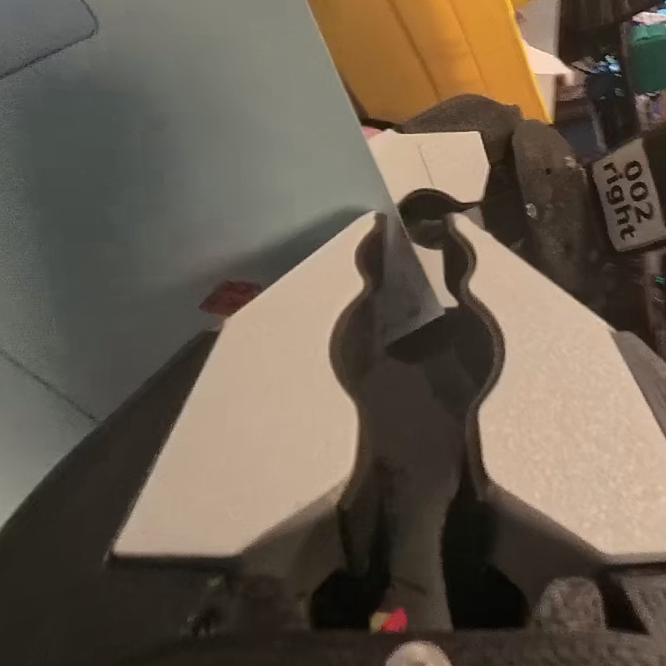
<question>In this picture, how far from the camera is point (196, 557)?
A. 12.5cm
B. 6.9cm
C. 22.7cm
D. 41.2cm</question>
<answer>B. 6.9cm</answer>
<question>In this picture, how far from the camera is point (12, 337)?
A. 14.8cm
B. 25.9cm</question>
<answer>A. 14.8cm</answer>
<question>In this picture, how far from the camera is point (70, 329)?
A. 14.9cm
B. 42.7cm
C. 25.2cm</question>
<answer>A. 14.9cm</answer>
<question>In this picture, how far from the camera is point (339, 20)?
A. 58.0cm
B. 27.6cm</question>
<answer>B. 27.6cm</answer>
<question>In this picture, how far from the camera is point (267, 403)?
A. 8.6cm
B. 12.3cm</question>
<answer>A. 8.6cm</answer>
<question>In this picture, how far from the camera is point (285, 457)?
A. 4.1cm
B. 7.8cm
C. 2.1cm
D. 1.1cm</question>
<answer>B. 7.8cm</answer>
